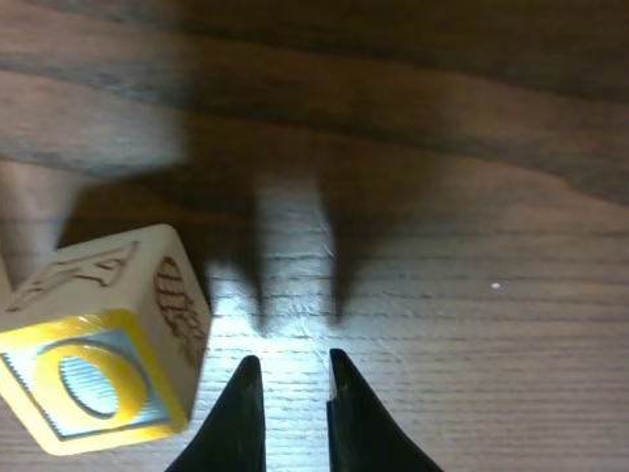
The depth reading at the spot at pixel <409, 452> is 58mm.
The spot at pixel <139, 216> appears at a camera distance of 89mm.
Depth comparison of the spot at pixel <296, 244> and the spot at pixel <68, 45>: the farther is the spot at pixel <296, 244>.
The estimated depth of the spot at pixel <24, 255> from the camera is 91mm.
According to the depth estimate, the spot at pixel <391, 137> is 85mm from the camera.
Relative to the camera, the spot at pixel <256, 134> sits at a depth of 83mm.
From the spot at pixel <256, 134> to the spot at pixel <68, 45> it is 37mm.
